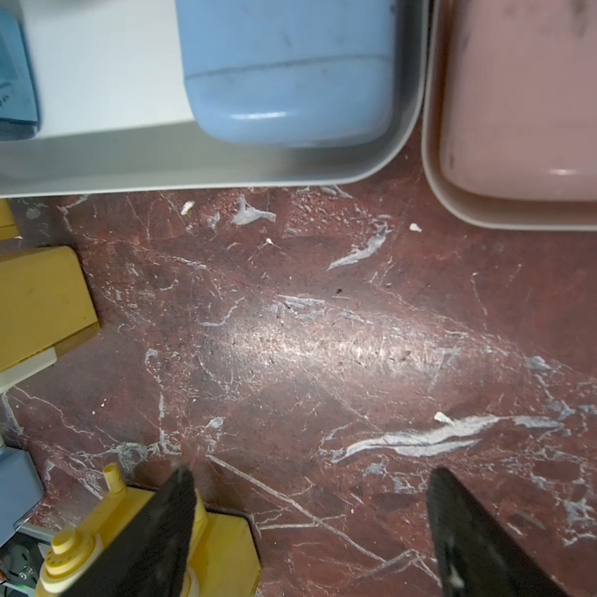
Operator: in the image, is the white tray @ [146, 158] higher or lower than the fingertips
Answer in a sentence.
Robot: In the image, the white tray @ [146, 158] appears higher than the fingertips.
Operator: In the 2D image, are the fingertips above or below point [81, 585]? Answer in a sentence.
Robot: The fingertips appear above point [81, 585] in the 2D image.
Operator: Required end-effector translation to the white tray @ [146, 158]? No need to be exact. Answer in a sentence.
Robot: To touch the white tray @ [146, 158], the robot must shift its gripper 8 cm to the left, 7 cm up and 12 cm forward.
